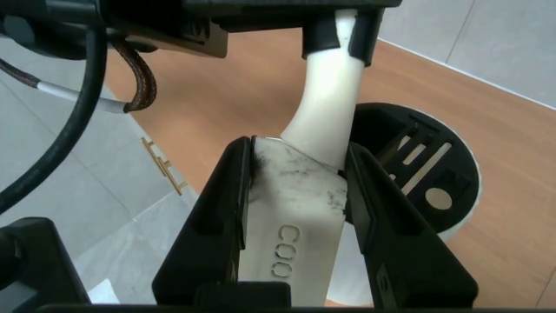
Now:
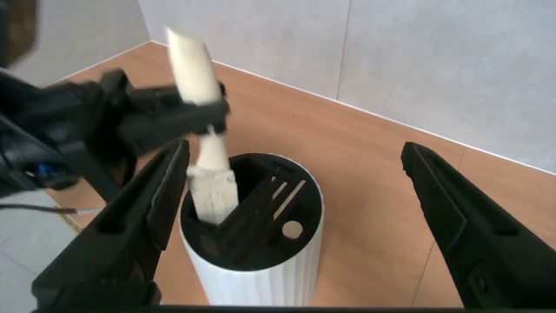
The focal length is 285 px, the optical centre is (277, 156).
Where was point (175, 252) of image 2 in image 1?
hidden
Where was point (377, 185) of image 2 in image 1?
[492, 167]
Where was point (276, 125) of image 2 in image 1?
[370, 85]
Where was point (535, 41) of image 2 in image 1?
out of view
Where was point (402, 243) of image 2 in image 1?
[523, 238]
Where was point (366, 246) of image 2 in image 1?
[475, 234]
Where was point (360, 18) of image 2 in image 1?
out of view
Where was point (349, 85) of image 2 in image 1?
[470, 45]
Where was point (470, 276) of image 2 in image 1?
on the gripper
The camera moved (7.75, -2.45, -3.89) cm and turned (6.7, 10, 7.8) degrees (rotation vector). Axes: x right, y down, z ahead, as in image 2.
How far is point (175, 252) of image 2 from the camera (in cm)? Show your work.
Match in image 1: hidden, so can't triangulate
Estimated depth ≈ 47.5 cm
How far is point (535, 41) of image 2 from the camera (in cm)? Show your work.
Match in image 1: out of view, so can't triangulate
Estimated depth ≈ 43.8 cm
